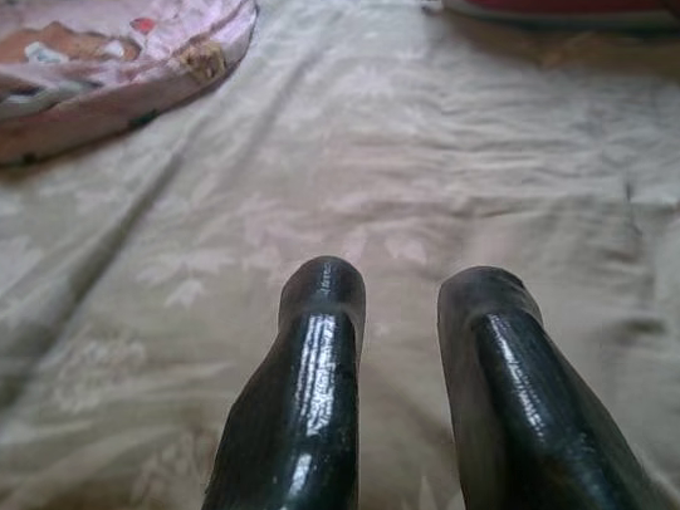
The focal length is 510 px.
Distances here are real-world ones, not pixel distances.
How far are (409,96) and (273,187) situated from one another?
9.28 inches

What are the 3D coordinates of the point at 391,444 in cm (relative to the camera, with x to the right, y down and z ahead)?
(3.0, 11.1, 29.2)

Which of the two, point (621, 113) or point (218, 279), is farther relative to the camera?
point (621, 113)

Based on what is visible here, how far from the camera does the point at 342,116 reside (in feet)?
1.91

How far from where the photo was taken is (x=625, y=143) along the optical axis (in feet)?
1.67

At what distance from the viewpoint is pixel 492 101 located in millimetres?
593

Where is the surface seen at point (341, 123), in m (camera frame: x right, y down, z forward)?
(0.001, -0.147, 0.570)

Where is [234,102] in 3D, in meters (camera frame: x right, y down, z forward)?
(-0.127, -0.182, 0.612)

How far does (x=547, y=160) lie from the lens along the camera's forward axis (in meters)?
0.49

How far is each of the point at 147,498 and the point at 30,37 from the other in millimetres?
715

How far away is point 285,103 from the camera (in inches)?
23.97

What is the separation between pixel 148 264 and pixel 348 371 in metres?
0.38

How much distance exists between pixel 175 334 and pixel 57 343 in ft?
0.27

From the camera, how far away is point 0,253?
0.43 metres

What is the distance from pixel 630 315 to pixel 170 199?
397 mm

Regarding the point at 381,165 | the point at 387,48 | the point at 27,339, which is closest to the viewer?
the point at 27,339

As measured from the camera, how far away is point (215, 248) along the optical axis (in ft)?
1.39

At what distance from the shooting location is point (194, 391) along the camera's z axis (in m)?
0.33

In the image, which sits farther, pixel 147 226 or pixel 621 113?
pixel 621 113

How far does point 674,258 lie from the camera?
38.3 centimetres

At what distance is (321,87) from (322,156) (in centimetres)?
16.2

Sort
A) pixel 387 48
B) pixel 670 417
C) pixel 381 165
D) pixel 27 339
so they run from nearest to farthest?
pixel 670 417
pixel 27 339
pixel 381 165
pixel 387 48

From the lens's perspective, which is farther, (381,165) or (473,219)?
(381,165)
